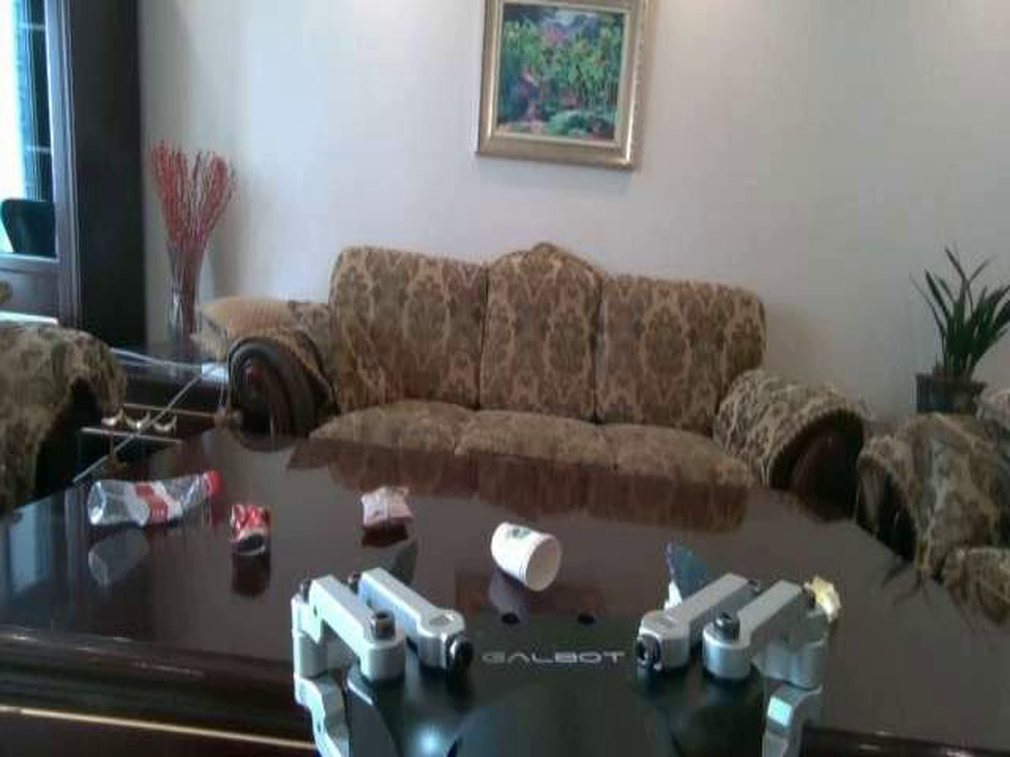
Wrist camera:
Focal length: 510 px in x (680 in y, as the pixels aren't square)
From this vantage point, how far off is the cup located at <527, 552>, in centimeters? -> The camera is 79.4 cm from the cup located at <527, 552>.
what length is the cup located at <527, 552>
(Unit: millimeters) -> close to 115 mm
